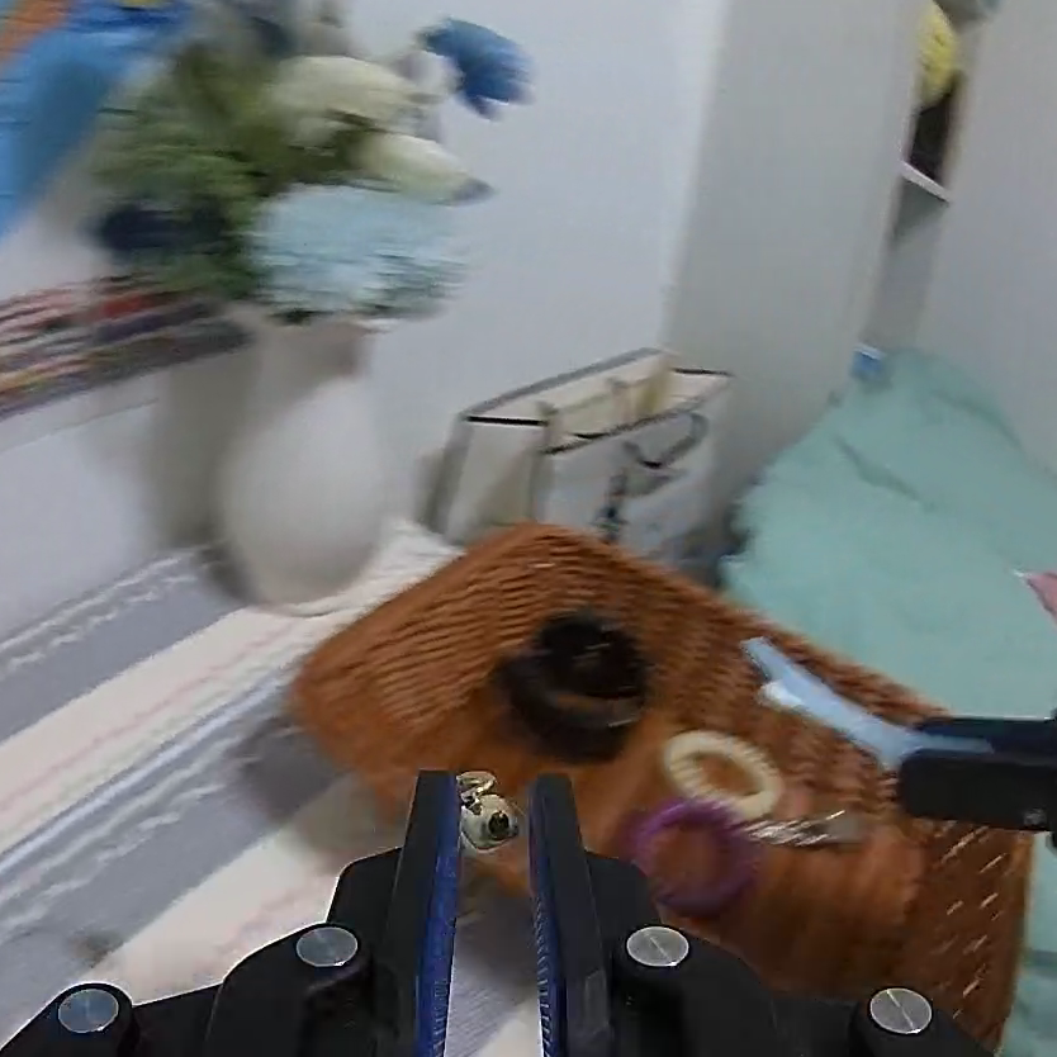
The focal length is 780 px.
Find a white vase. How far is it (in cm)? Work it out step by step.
Pixel: (302, 496)
Edge pixels: (224, 456), (387, 470)
Size in pixels = √((387 − 224)² + (470 − 456)²) = 164 px
Actual size ≈ 8.5 cm
Depth = focal length × actual size / size in pixels = 780 × 8.5 / 164 = 40.4 cm
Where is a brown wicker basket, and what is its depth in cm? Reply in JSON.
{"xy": [922, 903], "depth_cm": 28.8}
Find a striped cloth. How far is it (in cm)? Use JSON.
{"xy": [105, 799], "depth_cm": 30.4}
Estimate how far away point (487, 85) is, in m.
0.369
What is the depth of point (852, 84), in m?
0.619
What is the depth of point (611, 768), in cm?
33.1
